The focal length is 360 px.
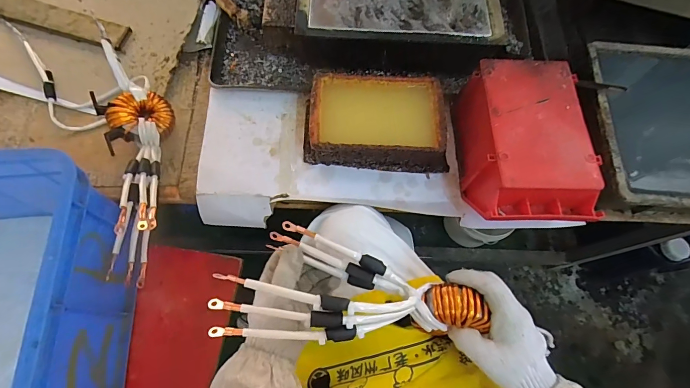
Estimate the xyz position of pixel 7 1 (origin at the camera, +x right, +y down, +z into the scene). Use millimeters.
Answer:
(-630, -359, 665)

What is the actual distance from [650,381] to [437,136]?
1368mm

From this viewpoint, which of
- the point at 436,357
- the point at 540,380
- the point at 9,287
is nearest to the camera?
the point at 540,380

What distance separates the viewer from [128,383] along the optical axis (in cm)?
51.1

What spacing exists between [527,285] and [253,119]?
1.162 meters

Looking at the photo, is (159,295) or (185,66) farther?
(185,66)

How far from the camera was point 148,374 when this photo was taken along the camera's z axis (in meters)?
0.518

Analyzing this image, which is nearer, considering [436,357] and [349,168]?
[436,357]

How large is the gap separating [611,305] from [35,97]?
1.735 metres

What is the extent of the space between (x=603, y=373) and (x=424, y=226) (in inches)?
30.74

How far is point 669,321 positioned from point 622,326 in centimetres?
16.2

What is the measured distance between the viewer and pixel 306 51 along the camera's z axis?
603mm

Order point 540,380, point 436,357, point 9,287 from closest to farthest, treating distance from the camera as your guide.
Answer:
point 540,380 → point 436,357 → point 9,287

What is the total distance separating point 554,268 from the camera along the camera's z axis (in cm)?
130.4

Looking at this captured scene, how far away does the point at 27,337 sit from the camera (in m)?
0.355

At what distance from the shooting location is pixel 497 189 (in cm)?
46.2

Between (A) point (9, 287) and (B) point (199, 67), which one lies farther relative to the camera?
(B) point (199, 67)

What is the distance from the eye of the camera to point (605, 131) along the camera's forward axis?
1.801 ft

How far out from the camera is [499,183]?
45.8 centimetres

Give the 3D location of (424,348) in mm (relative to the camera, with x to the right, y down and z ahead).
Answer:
(96, 185, 427)

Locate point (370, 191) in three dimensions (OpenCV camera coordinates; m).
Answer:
(0.040, -0.004, 0.560)

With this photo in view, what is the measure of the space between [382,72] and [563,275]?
3.641ft

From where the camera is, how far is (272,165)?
56.6cm
